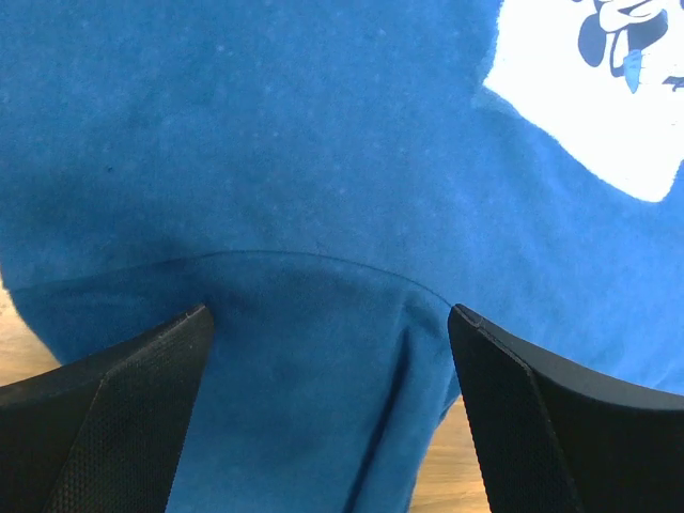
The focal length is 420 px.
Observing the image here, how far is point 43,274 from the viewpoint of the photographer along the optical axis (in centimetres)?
12.5

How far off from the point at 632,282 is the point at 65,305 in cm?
31.7

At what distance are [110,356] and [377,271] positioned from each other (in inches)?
4.33

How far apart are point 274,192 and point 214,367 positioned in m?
0.07

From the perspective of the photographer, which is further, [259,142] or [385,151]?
[385,151]

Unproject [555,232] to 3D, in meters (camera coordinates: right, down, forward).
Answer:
(0.116, -0.016, 0.230)

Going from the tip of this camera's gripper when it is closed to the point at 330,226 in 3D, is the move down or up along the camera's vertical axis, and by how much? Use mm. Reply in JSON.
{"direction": "up", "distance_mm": 33}

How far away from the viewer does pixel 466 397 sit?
0.13m

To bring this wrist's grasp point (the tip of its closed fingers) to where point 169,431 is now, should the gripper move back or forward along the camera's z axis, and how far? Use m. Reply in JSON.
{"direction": "back", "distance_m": 0.035}

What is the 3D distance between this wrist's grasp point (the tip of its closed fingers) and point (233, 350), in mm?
40

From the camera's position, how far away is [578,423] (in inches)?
2.62

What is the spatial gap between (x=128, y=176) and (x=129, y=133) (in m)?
0.01

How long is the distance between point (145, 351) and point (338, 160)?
97 millimetres

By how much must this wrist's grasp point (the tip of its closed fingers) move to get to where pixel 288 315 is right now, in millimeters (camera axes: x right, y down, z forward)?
(-16, 3, 17)

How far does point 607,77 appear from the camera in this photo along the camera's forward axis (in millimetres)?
224

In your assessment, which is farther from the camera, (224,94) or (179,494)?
(179,494)

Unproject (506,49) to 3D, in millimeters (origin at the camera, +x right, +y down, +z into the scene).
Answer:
(73, -96, 188)

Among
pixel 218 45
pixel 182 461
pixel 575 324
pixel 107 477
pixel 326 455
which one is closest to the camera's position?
pixel 107 477

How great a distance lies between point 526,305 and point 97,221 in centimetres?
20.8

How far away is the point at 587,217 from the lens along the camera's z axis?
240mm

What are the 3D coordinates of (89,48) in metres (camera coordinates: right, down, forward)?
(-0.074, -0.061, 0.119)

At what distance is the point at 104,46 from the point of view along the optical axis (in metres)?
0.12

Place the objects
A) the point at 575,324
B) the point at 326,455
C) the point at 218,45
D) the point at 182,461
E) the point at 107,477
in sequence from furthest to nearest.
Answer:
the point at 575,324, the point at 326,455, the point at 182,461, the point at 218,45, the point at 107,477

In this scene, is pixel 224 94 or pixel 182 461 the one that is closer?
pixel 224 94

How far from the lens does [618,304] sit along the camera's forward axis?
0.907 feet

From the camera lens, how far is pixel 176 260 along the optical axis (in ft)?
0.47

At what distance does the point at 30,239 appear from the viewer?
0.12 m
